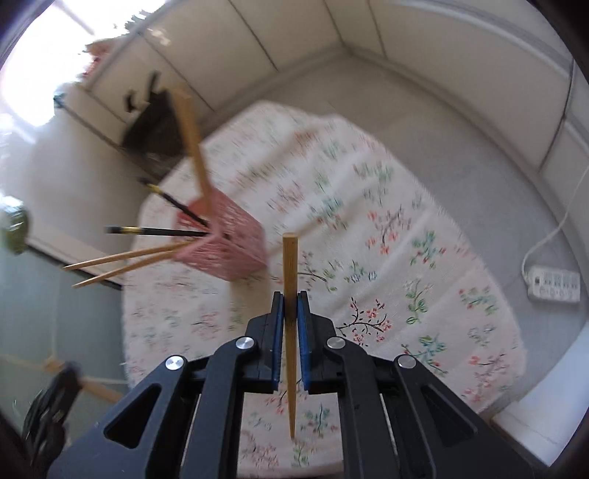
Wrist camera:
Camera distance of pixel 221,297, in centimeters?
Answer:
Approximately 31.0 cm
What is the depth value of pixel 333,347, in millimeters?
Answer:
Approximately 75 mm
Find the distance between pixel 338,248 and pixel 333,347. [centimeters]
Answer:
Approximately 19.5 cm
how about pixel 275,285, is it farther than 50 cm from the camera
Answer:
No
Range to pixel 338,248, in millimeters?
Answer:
Approximately 263 mm
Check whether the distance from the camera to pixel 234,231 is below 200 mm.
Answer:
No
